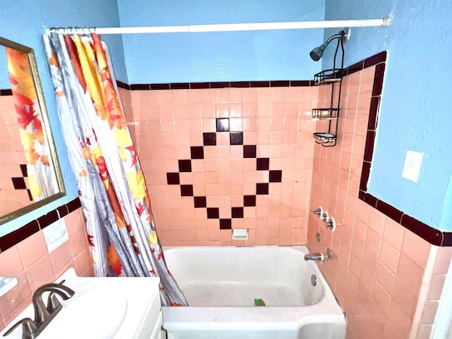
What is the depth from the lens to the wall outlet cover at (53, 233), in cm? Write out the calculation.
Opposite edges: (63, 218), (49, 252)
True size parallel to the image plane: about 15.9 cm
Size in the image = sqrt((63 - 49)^2 + (252 - 218)^2) = 37 px
Focal length: about 220 px
Depth = focal length * true size / size in the image = 220 * 15.9 / 37 = 94.5 cm
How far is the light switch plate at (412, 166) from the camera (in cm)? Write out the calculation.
Opposite edges: (415, 151), (408, 180)
True size parallel to the image plane: about 11.1 cm
Size in the image = sqrt((415 - 408)^2 + (180 - 151)^2) = 30 px
Depth = focal length * true size / size in the image = 220 * 11.1 / 30 = 81.4 cm
